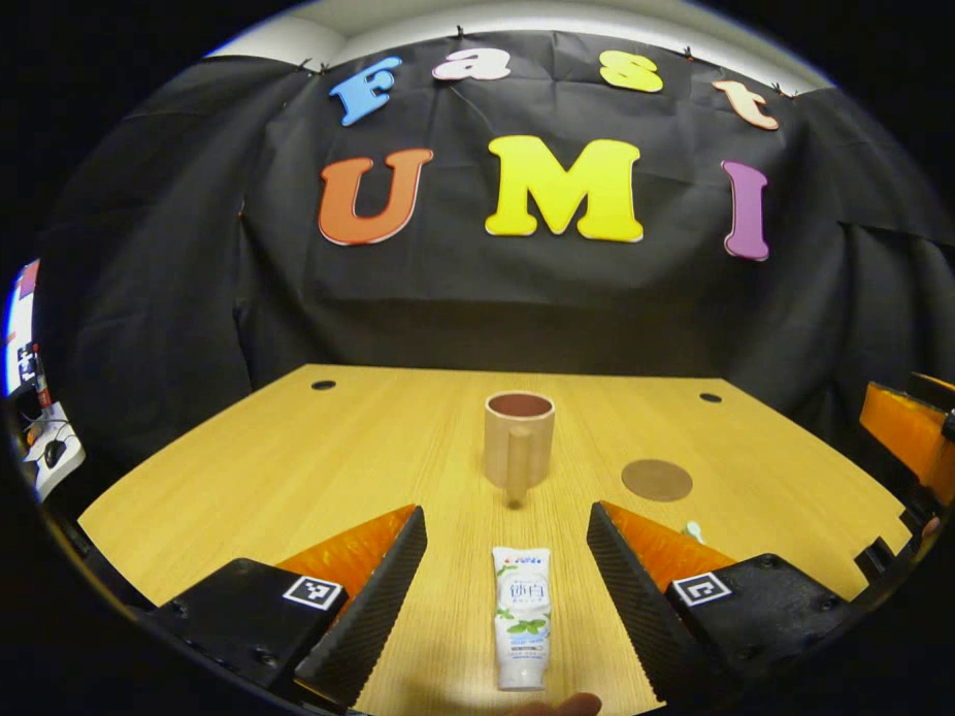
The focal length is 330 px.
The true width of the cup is 6.6cm.
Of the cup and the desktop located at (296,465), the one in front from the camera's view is the cup.
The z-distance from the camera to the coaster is 34.9cm.
